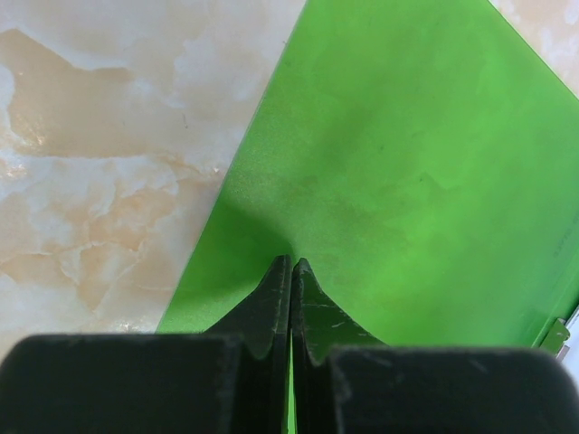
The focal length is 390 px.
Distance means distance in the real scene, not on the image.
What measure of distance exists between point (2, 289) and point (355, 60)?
0.133 m

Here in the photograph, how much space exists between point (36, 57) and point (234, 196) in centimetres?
6.7

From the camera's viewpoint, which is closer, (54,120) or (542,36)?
(54,120)

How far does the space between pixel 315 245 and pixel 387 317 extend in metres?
0.063

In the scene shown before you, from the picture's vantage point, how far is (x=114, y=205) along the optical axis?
11.7 centimetres

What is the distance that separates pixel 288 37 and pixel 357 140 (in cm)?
4.6

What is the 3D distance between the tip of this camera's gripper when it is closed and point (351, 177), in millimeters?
43

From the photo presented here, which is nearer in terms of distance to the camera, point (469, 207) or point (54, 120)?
point (54, 120)

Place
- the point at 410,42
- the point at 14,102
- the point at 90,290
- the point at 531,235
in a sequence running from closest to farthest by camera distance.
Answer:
the point at 14,102
the point at 90,290
the point at 410,42
the point at 531,235

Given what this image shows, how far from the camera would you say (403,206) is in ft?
0.558

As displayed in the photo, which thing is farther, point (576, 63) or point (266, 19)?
point (576, 63)

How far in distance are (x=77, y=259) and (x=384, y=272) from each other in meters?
0.125

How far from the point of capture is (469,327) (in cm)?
22.4

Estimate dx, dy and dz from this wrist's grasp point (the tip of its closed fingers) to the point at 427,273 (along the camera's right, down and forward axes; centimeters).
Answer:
(6.8, 0.8, 4.3)

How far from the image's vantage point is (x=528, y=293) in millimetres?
240

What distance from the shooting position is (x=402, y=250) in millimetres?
179

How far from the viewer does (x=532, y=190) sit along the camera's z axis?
20.7 centimetres

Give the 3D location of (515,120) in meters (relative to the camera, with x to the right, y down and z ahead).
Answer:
(0.107, -0.045, 0.183)

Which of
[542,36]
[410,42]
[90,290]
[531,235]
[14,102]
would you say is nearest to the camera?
[14,102]

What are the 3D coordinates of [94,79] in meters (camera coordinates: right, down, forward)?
(-0.052, -0.037, 0.104)

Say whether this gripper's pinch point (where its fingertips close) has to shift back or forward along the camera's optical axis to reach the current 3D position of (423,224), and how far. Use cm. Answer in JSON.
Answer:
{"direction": "forward", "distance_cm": 3.0}

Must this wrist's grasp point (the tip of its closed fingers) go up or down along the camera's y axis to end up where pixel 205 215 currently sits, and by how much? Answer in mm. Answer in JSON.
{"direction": "up", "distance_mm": 20}

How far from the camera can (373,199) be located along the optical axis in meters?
0.161

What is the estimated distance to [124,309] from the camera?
0.426ft

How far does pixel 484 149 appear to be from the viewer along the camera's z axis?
18.0cm

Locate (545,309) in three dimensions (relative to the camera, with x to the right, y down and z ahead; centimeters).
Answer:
(17.0, 6.1, 25.7)
